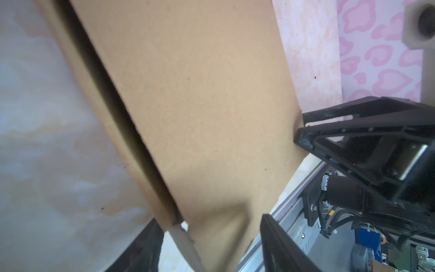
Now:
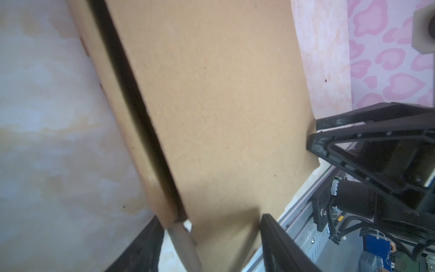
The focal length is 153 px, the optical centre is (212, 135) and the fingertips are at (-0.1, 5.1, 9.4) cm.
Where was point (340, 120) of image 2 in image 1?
[328, 114]
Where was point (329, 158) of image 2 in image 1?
[315, 151]
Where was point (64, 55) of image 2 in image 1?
[34, 54]
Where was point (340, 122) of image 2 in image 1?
[328, 116]
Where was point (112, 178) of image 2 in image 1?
[89, 180]
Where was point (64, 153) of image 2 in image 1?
[37, 154]
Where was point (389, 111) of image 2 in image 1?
[374, 106]
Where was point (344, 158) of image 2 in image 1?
[329, 151]
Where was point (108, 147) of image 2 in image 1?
[84, 148]
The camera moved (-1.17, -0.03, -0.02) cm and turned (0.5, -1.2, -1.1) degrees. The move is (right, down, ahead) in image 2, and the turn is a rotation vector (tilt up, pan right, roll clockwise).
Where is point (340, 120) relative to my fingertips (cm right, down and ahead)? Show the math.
Match in image 1: (328, 114)
Lens distortion: small
Corrected for the turn = (328, 114) rotated by (-0.5, 1.2, 1.1) degrees = (333, 117)
Parallax in x = 333 - 340 = -7 px, too small to triangulate
Depth by eye ≈ 14.8 cm
Right of the camera ≈ 12.6 cm
Down from the camera ≈ -1.4 cm
From the fingertips = (right, down, depth) - fingertips = (12.6, -1.4, 14.8) - (-0.1, 5.1, 9.4) = (12.7, -6.5, 5.4) cm
Between the fingers? no
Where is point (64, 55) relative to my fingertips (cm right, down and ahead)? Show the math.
Match in image 1: (34, 54)
Lens distortion: small
Corrected for the turn = (34, 54) rotated by (-0.5, 1.2, 1.1) degrees = (44, 54)
Parallax in x = 44 - 64 = -20 px
Pixels from centre = 44 - 212 = -168 px
Depth = (focal length * move right - pixels from centre * move ahead) / parallax = (153 * (-1.17) - (-168) * (-0.02)) / (-20) = (-179.01 - 3.36) / (-20) = -182.37 / (-20) = 9.1 cm
Right of the camera ≈ -8.8 cm
Down from the camera ≈ -4.5 cm
From the fingertips = (right, down, depth) - fingertips = (-8.8, -4.5, 9.1) - (-0.1, 5.1, 9.4) = (-8.7, -9.6, -0.3) cm
Between the fingers? no
